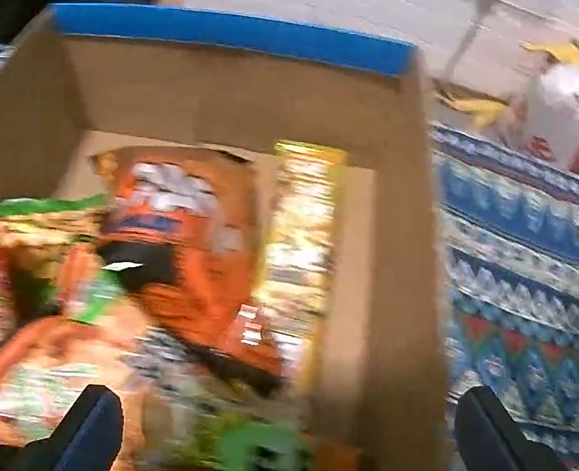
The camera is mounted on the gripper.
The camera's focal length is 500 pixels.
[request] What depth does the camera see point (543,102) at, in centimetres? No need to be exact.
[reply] 71 cm
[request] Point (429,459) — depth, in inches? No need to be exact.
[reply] 6 in
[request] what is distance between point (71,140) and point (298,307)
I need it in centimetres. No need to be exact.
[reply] 20 cm
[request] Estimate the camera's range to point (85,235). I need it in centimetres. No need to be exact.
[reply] 24 cm
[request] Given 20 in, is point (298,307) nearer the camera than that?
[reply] yes
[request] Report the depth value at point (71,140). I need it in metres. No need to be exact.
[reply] 0.32 m
